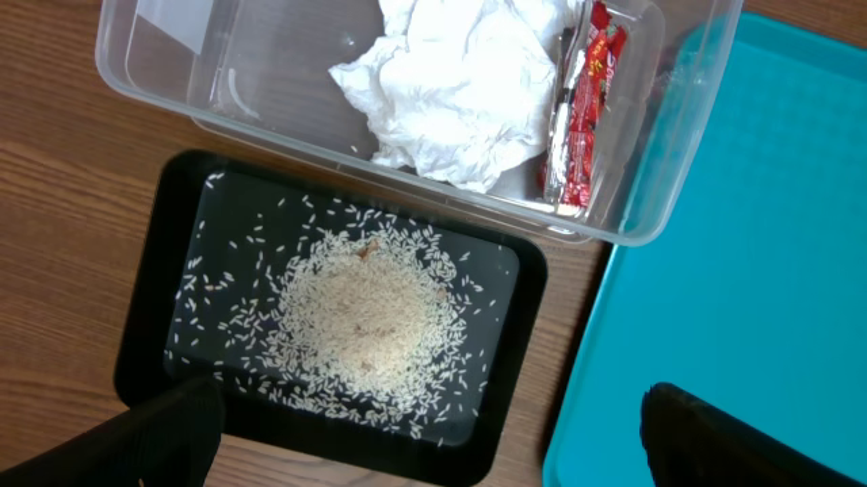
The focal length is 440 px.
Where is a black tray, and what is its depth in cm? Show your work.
Pixel: (233, 202)
Edges: (139, 272), (517, 374)
Size in pixels = √((517 − 139)² + (374 − 272)²) = 392 px
Actual size ≈ 28.0 cm
Depth = focal length × actual size ÷ size in pixels = 440 × 28.0 ÷ 392 = 31.4 cm
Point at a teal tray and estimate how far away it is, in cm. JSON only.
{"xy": [729, 315], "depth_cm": 34.7}
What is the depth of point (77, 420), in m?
0.339
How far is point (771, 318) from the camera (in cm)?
34.8
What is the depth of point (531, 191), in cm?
32.9
